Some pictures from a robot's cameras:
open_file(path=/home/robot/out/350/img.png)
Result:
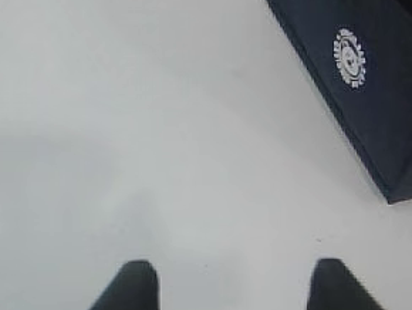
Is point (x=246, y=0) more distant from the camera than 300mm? yep
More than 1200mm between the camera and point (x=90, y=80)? nope
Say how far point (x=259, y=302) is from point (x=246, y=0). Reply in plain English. Around 236mm.
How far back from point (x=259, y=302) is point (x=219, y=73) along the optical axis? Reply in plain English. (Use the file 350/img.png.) by 97mm
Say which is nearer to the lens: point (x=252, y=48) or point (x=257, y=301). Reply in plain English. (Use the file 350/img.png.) Point (x=257, y=301), by the look of it.
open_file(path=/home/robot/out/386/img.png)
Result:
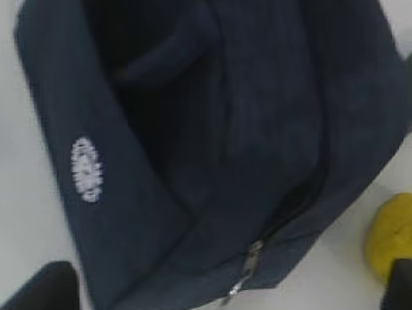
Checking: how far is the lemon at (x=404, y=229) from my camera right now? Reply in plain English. Approximately 463mm.
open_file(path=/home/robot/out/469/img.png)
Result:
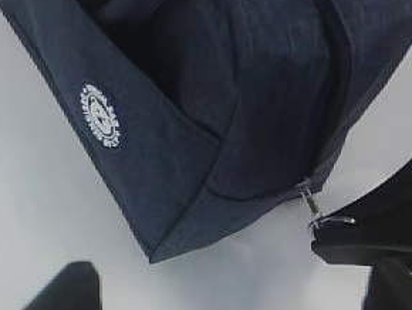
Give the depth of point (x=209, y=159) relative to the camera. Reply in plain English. Looks like 268mm.
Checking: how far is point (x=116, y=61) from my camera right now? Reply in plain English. Close to 289mm.
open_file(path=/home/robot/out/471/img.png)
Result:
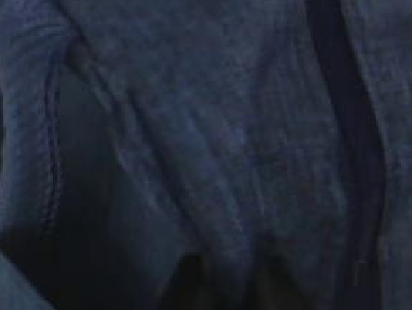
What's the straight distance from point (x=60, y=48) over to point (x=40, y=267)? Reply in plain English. 54mm or so.
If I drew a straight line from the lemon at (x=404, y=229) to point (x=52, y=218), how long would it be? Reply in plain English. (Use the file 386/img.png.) approx 228mm
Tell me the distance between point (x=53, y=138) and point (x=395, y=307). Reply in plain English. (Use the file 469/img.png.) 342mm or so.
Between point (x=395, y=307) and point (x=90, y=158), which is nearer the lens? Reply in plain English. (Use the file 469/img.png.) Point (x=395, y=307) sits closer.
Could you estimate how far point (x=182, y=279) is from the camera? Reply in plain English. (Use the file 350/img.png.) Close to 381mm.
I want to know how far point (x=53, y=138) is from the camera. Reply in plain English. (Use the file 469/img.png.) Roughly 419mm.
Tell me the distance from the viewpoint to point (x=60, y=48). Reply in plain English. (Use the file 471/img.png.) 118mm or so.
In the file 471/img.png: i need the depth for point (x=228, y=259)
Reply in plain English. Roughly 111mm from the viewpoint.
